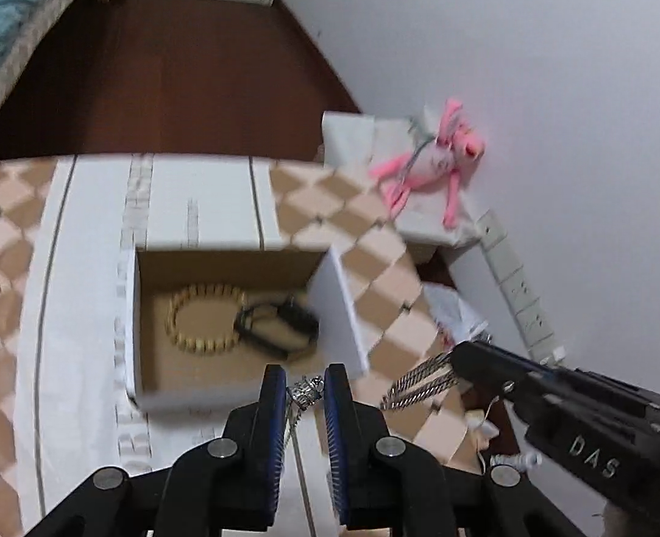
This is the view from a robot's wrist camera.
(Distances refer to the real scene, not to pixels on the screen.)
Based on this photo, what's the distance between the point at (31, 309) and the point at (77, 371)?
=> 7.8 cm
Which of the point at (132, 414) and the point at (583, 503) is at the greater distance from the camera?
=> the point at (583, 503)
Does the camera see the point at (586, 431) at a greater distance than the point at (77, 371)?
=> no
what depth is the point at (475, 392) at
=> 93.1 cm
In this image, is the point at (105, 312) over 50 cm away from the camera?
=> no
